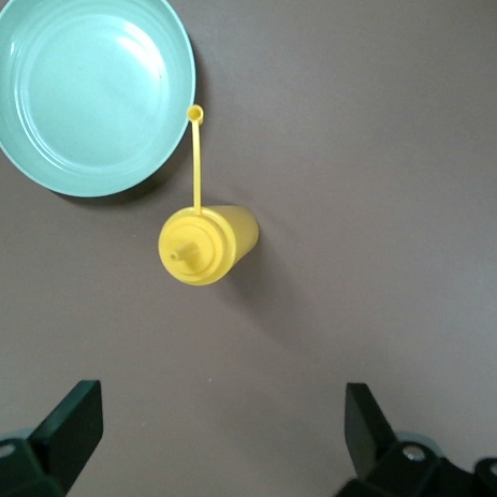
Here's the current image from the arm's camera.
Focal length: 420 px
If someone looks at a mirrored copy of this photo, which side, left or right, should they search for the mint-green plate at (x=88, y=70)? Answer: right
In a per-half count of items, which half's total, right or left, does the mint-green plate at (x=88, y=70) add to? Answer: left
